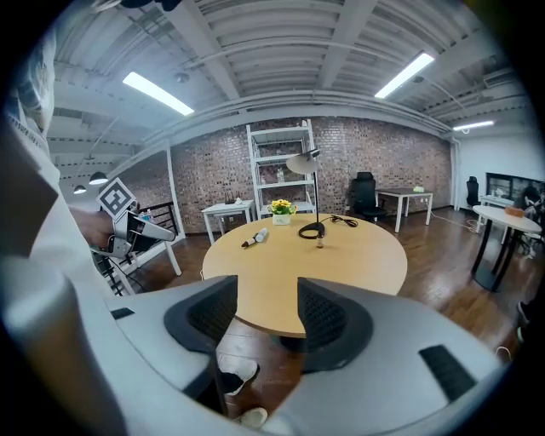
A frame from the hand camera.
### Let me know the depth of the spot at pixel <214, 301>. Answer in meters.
0.07

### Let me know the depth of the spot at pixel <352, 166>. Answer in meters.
2.42

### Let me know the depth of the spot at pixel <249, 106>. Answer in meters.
2.04

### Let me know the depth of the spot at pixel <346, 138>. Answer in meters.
2.31

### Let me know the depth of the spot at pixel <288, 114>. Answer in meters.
2.27

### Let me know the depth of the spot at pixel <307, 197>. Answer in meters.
2.54

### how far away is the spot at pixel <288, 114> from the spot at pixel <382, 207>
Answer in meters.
2.66

